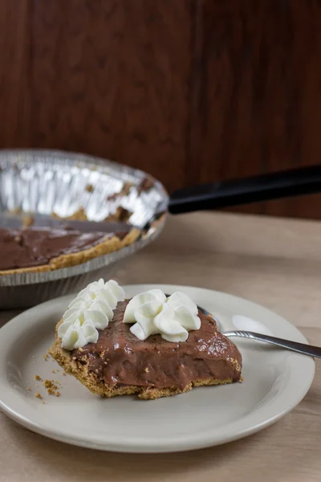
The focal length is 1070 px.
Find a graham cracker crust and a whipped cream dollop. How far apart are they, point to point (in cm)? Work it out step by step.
Graham cracker crust: pixel (115, 390), depth: about 58.7 cm
Whipped cream dollop: pixel (162, 316), depth: about 59.2 cm
Gap across the image: about 4.8 cm
Depth gap = 59.2 - 58.7 = 0.5 cm
Total distance = sqrt(gap across the image^2 + depth gap^2) = sqrt(4.8^2 + 0.5^2) = 4.8 cm
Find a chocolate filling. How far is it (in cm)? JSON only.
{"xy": [160, 357], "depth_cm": 58.6}
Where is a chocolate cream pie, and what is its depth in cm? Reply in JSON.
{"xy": [142, 344], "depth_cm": 58.8}
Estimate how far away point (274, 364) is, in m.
0.610
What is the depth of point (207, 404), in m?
0.582
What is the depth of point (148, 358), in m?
0.586
